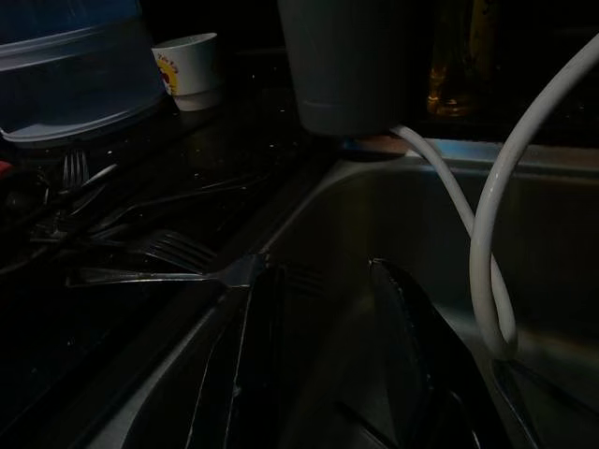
I'd like the distance from the camera to the spot at (369, 204). Report lengths in inches. Leave out the unit.
14.3
I need to know which is nearer the camera, the spot at (543, 418) or the spot at (153, 204).
spot at (153, 204)
I'd like the distance from the camera to the spot at (482, 278). Report lengths in inches. Leave out the unit.
7.9
camera to the spot at (448, 390) distance pls
Report lengths in inches. Leave out the unit.
2.6
Can you estimate how far the spot at (543, 418) is from the spot at (153, 204), in inches? Leave out the unit.
15.1
